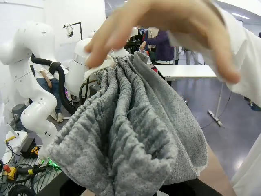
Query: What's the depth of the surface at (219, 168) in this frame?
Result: 19.9 in
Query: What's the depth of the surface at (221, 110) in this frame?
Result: 96.3 in
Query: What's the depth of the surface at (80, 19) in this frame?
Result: 129.3 in
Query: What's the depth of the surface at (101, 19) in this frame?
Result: 133.5 in
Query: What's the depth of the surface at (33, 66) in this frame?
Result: 99.7 in
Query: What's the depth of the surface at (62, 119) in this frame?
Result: 101.2 in
